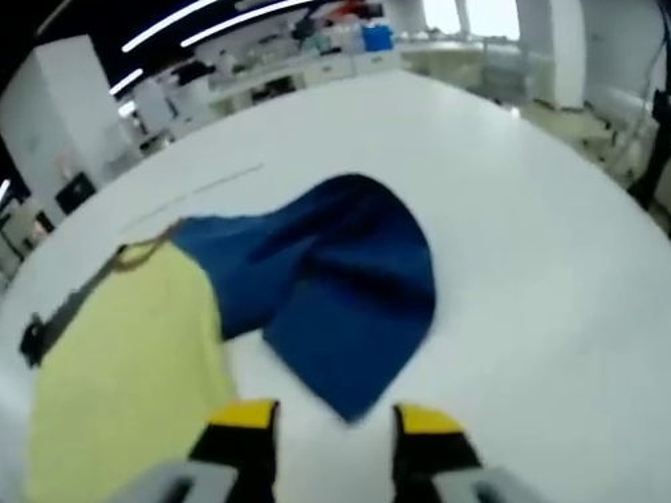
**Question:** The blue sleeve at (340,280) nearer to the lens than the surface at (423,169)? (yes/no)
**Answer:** yes

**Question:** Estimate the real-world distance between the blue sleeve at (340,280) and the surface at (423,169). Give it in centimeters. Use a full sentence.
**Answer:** The blue sleeve at (340,280) and the surface at (423,169) are 17.8cm apart.

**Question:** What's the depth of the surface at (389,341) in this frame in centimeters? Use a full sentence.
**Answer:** Relative to the camera, the surface at (389,341) sits at a depth of 15.5cm.

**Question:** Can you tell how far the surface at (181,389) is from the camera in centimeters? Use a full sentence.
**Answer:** The distance between the lens and the surface at (181,389) is 15.7cm.

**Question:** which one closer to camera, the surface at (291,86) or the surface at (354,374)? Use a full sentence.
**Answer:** Between the surface at (354,374) and the surface at (291,86), the nearer to the camera turns out to be the surface at (354,374).

